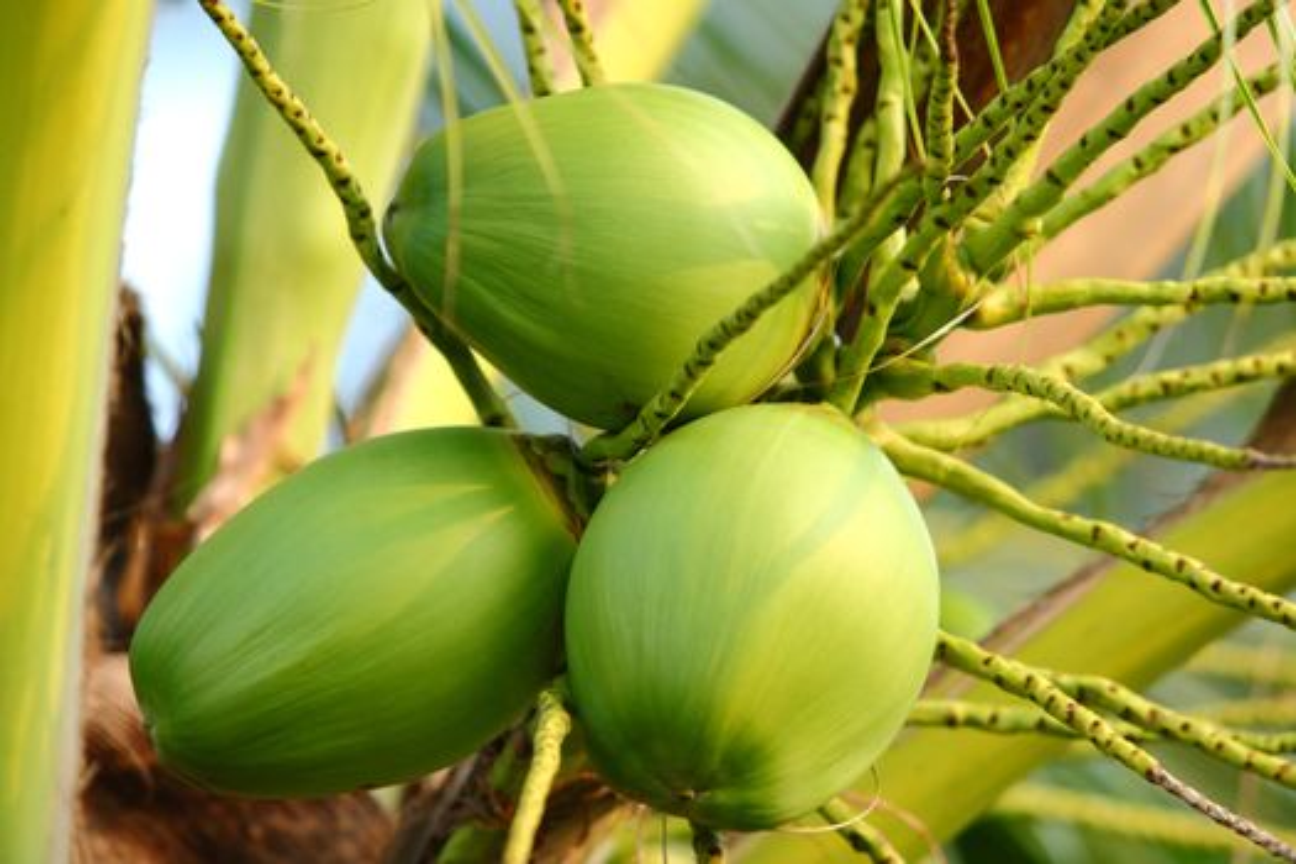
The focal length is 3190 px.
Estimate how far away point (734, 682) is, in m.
1.40
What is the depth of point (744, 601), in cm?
140.6
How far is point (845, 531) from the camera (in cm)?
142.9
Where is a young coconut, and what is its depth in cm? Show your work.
Position in the image: (359, 620)
Edges: (151, 734), (561, 502)
Apparent size = sqrt((561 - 151)^2 + (734 - 502)^2) = 471 px
Physical size ≈ 22.0 cm
Distance from the camera = focal length * physical size / apparent size = 3190 * 22.0 / 471 = 149.0 cm
